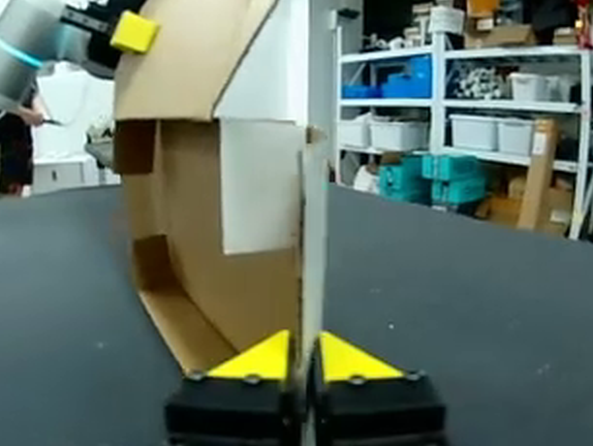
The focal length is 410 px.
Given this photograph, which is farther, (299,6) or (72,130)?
(299,6)

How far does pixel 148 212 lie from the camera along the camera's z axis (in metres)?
0.335

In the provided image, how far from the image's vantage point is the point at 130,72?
26.0 cm

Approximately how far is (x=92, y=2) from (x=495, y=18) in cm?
280.9

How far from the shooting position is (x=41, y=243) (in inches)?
16.87

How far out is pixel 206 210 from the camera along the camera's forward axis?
249 millimetres

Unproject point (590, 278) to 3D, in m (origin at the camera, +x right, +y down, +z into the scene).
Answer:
(0.299, 0.066, 0.336)

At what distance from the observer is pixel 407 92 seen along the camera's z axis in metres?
3.052

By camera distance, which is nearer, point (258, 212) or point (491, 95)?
point (258, 212)

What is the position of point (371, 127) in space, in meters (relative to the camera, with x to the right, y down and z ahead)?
(0.638, -0.810, 3.354)

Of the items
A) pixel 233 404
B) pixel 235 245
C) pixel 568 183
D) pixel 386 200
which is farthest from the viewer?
pixel 568 183

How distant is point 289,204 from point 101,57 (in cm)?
31.4

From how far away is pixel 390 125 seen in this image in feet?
10.299

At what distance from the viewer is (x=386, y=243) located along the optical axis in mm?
486

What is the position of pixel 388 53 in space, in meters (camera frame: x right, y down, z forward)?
(0.764, -1.386, 3.083)

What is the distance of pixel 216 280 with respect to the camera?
257 millimetres

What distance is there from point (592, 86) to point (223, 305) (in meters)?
2.761

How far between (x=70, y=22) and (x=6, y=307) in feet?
0.804

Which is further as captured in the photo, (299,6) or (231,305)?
(299,6)

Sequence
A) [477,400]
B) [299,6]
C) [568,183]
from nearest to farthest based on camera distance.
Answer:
[477,400], [568,183], [299,6]

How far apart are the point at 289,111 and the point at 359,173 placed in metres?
0.923

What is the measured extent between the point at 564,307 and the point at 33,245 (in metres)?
0.560

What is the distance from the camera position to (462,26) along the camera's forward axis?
259.8 centimetres
